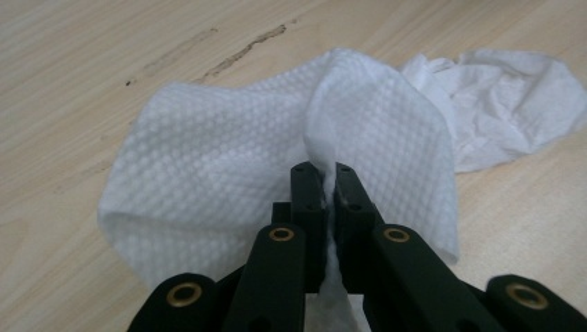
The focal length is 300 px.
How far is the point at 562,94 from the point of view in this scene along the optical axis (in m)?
0.113

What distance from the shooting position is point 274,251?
65 mm

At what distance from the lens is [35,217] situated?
13.4 centimetres

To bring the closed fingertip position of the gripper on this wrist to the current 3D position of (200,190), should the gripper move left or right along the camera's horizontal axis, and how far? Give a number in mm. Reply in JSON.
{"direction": "left", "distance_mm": 45}

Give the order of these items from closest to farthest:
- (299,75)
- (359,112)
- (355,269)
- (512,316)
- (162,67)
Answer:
(512,316) < (355,269) < (359,112) < (299,75) < (162,67)

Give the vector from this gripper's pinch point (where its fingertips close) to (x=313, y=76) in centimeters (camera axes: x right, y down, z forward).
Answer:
(-0.1, -4.7, 2.0)

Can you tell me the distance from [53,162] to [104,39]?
75 millimetres

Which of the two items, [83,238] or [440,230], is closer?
[440,230]

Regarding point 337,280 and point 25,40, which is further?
point 25,40

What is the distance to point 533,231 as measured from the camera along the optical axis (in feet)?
0.378

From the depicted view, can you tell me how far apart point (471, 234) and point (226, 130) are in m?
0.106

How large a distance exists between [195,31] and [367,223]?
145mm

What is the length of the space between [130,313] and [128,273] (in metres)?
0.018

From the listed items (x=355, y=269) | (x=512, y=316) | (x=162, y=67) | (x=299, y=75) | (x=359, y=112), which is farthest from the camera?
(x=162, y=67)

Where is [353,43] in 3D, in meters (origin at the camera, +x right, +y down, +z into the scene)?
(0.030, -0.062, 0.152)

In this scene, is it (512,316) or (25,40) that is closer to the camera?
(512,316)

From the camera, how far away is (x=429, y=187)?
0.095 meters

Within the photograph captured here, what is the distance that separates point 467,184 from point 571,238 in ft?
0.132

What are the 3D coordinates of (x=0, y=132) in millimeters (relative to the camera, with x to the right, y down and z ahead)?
(-150, -17, 153)

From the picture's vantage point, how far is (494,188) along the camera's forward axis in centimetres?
12.2

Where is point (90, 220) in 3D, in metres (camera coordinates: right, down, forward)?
(-0.089, 0.024, 0.131)

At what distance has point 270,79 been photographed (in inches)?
5.67

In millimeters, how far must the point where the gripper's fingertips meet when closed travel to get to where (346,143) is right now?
20

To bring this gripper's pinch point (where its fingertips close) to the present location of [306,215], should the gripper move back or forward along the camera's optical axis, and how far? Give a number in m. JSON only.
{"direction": "back", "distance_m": 0.037}

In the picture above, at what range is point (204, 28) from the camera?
0.164m

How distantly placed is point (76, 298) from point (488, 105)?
0.184 m

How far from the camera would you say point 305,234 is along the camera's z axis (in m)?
0.071
